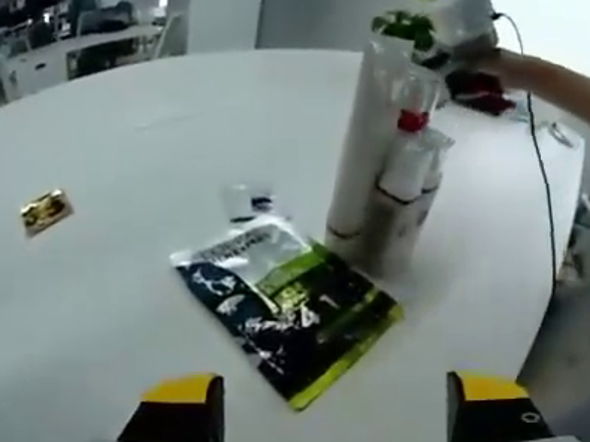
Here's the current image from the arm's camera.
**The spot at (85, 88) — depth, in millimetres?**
665 millimetres

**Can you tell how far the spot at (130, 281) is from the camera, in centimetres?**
23.5 centimetres

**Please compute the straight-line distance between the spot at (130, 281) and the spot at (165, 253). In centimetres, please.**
4.2 centimetres

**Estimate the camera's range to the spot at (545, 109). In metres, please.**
1.048 metres

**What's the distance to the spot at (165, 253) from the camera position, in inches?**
10.4 inches

